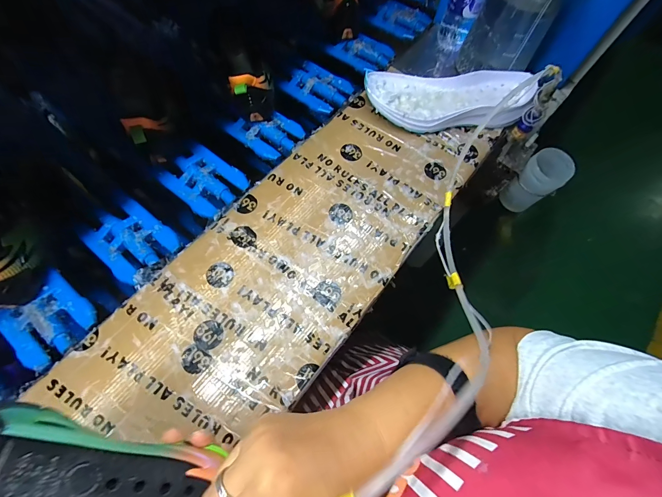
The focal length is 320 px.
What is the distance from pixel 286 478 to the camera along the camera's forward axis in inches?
6.41

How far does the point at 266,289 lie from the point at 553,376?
0.998 feet

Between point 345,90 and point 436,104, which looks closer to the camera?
point 436,104

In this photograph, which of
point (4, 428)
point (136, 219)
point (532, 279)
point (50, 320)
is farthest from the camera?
point (532, 279)

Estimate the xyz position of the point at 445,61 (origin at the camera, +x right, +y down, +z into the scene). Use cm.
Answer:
(22.6, -36.8, 62.6)

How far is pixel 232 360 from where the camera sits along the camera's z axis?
14.68 inches

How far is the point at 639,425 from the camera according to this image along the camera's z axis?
0.18 m

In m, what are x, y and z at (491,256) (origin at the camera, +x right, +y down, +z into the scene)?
(0.721, 0.037, 1.436)

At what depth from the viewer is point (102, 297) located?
0.65 m

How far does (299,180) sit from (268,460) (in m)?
0.37

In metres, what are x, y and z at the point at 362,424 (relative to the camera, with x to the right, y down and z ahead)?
(0.020, 0.115, 0.208)

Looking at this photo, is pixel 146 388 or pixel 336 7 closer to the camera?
pixel 146 388

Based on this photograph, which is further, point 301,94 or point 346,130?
point 301,94

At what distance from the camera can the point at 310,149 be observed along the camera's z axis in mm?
498

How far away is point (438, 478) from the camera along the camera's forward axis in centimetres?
19.8

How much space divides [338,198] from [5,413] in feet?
1.27

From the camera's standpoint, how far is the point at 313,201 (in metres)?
0.46

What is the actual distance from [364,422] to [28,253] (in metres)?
0.47

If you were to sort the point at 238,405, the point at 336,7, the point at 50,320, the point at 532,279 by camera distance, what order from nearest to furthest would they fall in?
the point at 238,405 → the point at 50,320 → the point at 336,7 → the point at 532,279

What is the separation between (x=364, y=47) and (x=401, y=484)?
0.72 metres

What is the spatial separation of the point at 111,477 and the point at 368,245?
0.34 metres

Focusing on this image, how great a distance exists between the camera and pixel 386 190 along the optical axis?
0.47 metres

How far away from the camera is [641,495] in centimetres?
14.8
